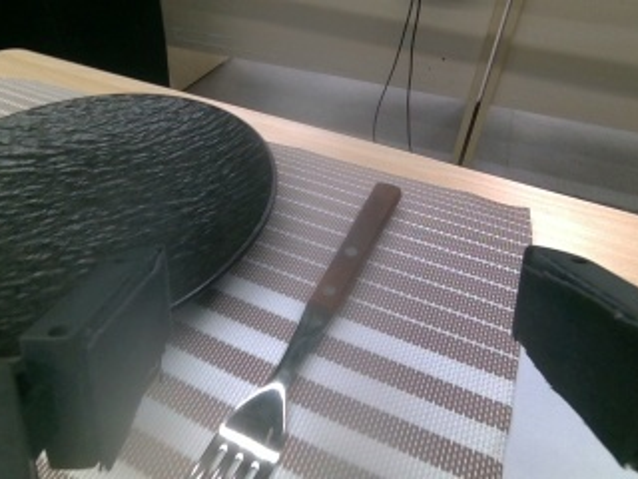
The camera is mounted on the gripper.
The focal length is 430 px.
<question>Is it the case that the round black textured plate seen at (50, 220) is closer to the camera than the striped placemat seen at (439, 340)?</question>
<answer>No.</answer>
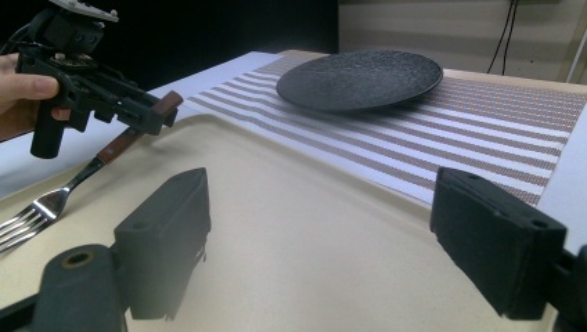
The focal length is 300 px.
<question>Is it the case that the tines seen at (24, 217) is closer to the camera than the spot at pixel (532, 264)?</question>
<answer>No.</answer>
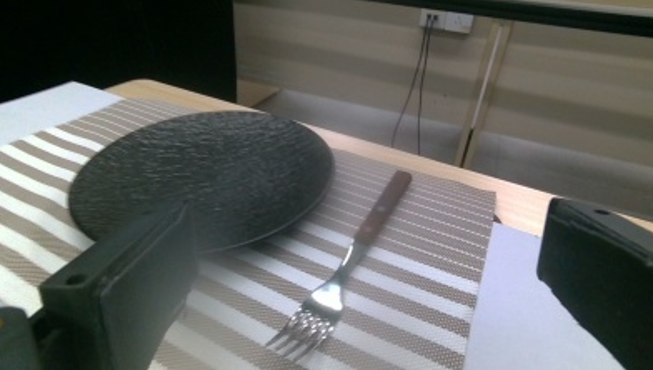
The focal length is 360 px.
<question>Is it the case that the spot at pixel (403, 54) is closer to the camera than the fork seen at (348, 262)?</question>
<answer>No.</answer>
